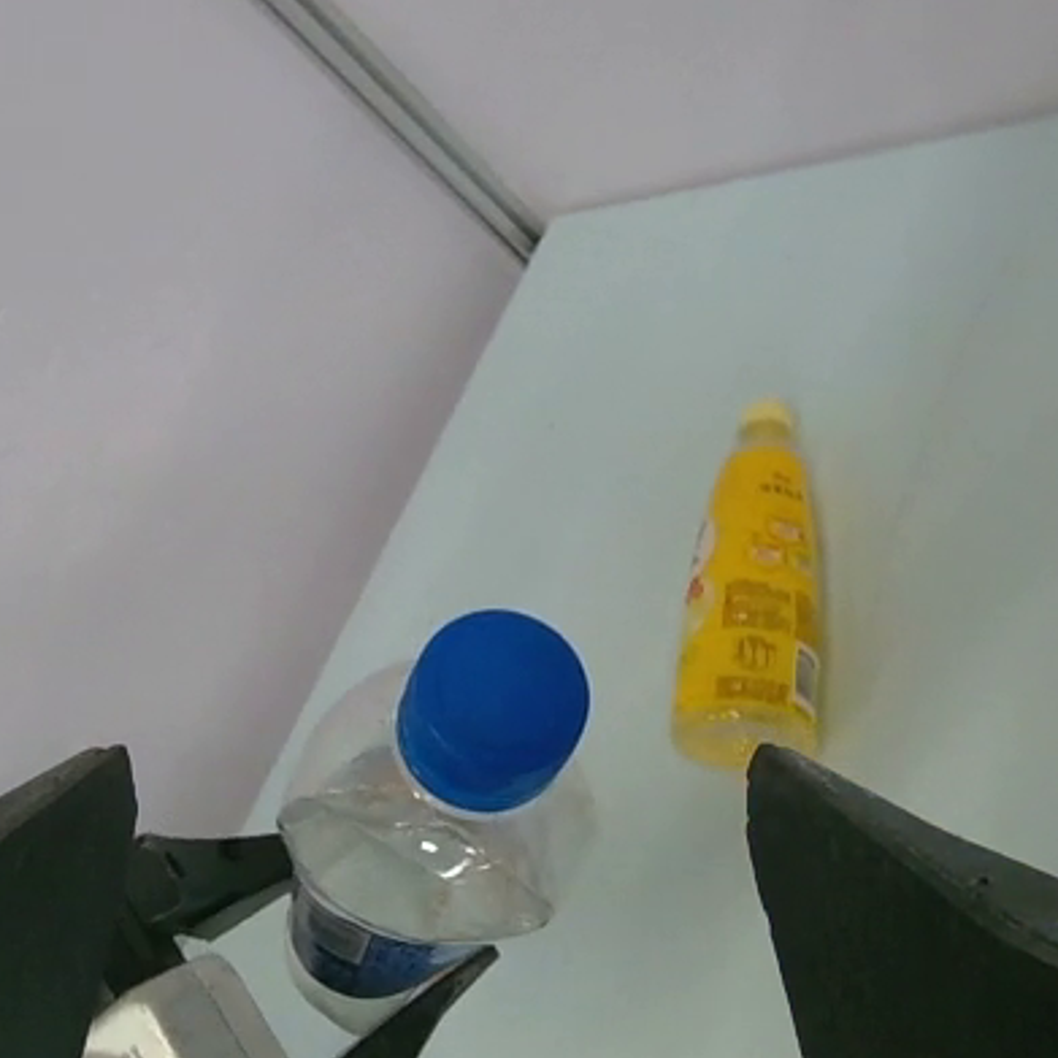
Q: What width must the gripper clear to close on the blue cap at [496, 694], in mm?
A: Around 29 mm.
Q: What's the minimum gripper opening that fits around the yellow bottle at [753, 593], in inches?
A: Around 2.5 in.
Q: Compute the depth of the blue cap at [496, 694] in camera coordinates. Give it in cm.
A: Around 17.2 cm.
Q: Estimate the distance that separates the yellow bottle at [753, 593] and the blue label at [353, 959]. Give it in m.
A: Around 0.316 m.
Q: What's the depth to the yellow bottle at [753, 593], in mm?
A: Around 514 mm.
